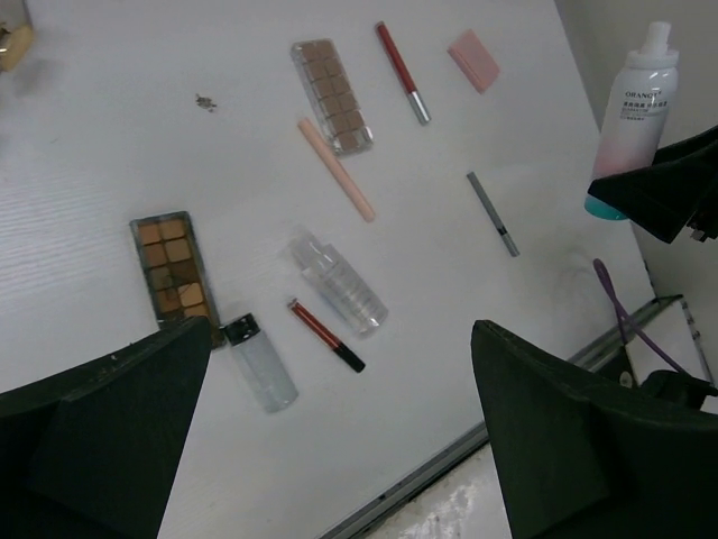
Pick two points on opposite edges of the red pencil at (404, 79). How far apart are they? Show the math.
Real size ≈ 13.1 cm
Edges: (378, 24), (426, 123)
Size in pixels = sqrt((426 - 378)^2 + (123 - 24)^2) = 110 px
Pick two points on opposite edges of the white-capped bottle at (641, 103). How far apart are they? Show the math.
Real size ≈ 4.3 cm
Edges: (611, 94), (667, 112)
Size in pixels = sqrt((667 - 611)^2 + (112 - 94)^2) = 59 px
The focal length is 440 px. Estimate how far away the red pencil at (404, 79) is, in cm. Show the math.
Distance = focal length * real size / size in pixels = 440 * 13.1 / 110 = 52.4 cm
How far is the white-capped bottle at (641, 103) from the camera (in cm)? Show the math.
Distance = focal length * real size / size in pixels = 440 * 4.3 / 59 = 32.1 cm
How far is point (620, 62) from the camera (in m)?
0.735
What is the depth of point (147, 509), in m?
0.107
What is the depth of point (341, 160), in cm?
48.8
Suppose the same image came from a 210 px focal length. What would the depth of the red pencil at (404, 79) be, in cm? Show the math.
Distance = focal length * real size / size in pixels = 210 * 13.1 / 110 = 25.0 cm
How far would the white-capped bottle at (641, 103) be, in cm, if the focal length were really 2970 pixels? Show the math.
Distance = focal length * real size / size in pixels = 2970 * 4.3 / 59 = 216.5 cm
